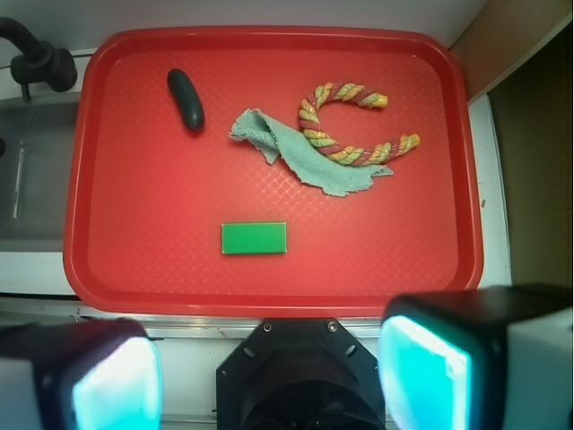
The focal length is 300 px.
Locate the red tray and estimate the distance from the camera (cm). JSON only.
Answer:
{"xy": [269, 300], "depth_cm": 27.2}

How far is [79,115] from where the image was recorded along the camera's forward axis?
288 millimetres

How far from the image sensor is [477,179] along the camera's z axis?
0.30 metres

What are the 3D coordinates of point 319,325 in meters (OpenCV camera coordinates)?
(0.042, 0.094, 0.261)

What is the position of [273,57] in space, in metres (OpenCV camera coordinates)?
(0.002, -0.172, 0.309)

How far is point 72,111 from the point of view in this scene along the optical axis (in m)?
0.31

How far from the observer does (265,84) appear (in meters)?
0.30

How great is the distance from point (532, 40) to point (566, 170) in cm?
11.6

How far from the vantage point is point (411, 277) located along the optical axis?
0.930ft

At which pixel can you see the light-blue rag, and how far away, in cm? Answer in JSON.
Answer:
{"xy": [305, 161], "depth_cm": 28.3}

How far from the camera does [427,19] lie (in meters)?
0.29

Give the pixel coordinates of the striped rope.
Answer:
(310, 124)

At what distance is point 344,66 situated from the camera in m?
0.31

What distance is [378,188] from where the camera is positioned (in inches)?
11.49

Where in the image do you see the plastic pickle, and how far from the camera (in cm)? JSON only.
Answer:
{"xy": [186, 98], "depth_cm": 28.6}

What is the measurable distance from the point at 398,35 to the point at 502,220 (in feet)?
0.75

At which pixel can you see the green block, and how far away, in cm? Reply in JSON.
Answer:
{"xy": [254, 238], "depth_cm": 27.3}

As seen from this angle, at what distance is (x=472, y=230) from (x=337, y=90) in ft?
0.63

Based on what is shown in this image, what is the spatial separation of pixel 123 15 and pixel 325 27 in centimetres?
21.3
